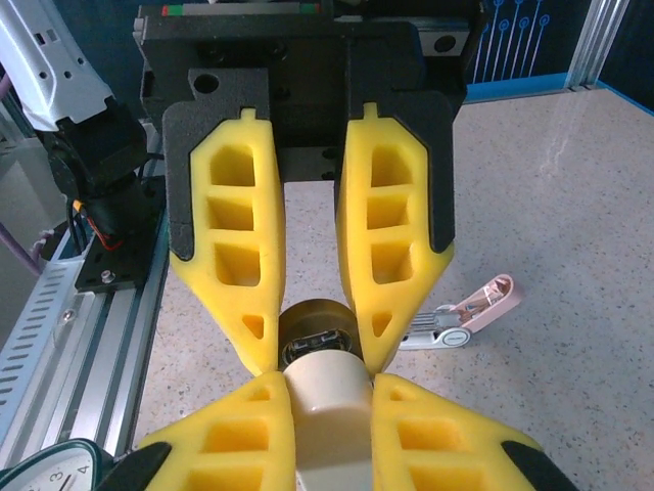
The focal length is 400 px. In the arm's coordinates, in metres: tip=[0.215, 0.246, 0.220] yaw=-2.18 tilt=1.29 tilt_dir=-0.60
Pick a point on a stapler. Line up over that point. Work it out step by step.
Stapler: pixel (467, 313)
Where the gripper would land: (334, 398)
Offset right in the image ≈ 0.105 m
Offset up in the image ≈ 0.162 m
Image right, in the arm's axes = (cos(yaw), sin(yaw)) = (cos(-2.18), sin(-2.18)) = (-0.572, -0.820)
Image up, in the arm's axes = (-sin(yaw), cos(yaw)) = (0.820, -0.572)
Move = offset right × image right + offset up × image up = 0.105 × (-0.572, -0.820) + 0.162 × (0.820, -0.572) = (0.073, -0.179) m
New position = tip + move = (0.215, 0.246) + (0.073, -0.179) = (0.288, 0.067) m
Distance to move = √(0.073² + (-0.179)²) = 0.193 m
Lined up already (within 0.02 m)? 0.193 ≥ 0.02, so no
